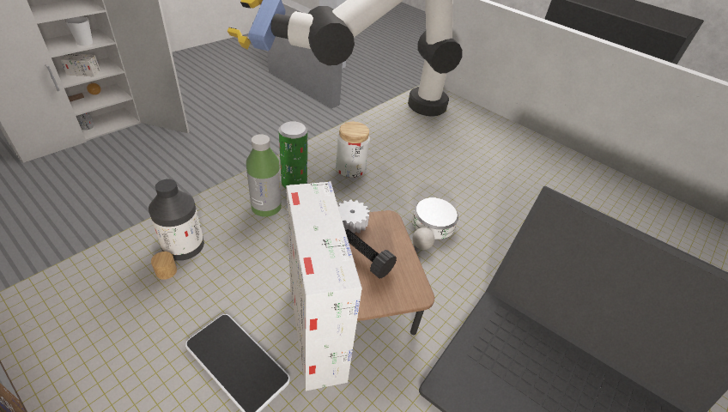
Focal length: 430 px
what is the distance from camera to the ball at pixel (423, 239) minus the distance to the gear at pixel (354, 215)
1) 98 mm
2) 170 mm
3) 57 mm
1
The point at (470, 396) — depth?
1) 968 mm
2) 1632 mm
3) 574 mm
3
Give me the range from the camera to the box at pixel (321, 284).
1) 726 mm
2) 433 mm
2
